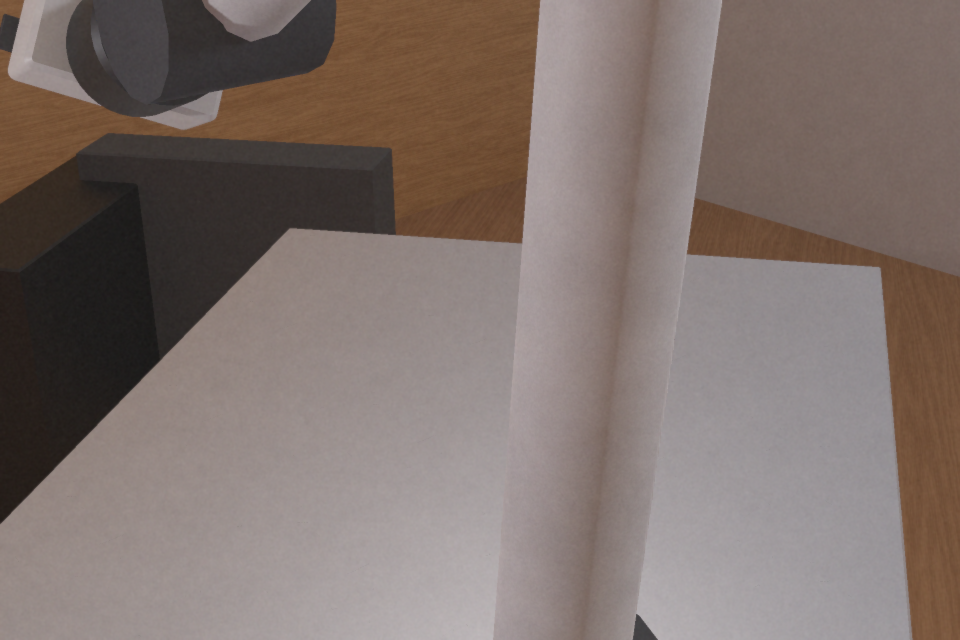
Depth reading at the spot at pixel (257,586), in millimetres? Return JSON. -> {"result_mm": 970}
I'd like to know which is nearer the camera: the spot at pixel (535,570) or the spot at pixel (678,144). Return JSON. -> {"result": "spot at pixel (678,144)"}
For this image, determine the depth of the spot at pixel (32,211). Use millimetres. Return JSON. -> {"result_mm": 2549}
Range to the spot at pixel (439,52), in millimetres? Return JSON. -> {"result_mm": 3976}
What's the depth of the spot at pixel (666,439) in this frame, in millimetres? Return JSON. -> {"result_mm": 1147}
